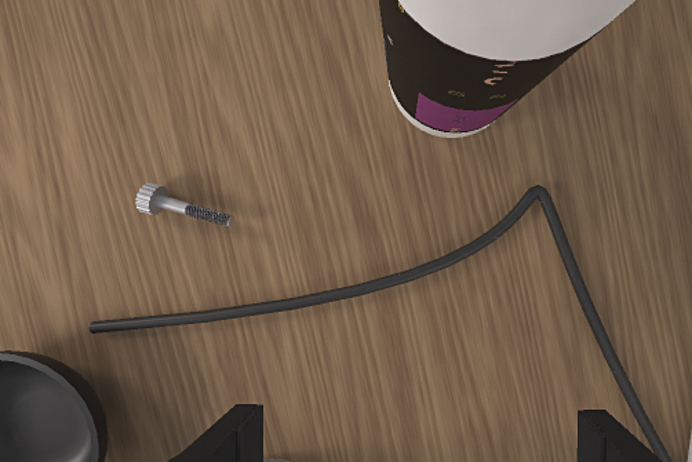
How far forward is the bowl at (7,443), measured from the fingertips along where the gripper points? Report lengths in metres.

0.055 metres.

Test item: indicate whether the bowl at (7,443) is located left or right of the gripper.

Left.

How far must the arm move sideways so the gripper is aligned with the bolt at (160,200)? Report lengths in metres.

Left 0.118 metres.

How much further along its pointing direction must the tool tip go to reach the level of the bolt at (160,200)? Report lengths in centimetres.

4.7 centimetres.

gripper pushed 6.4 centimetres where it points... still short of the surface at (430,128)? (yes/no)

No.

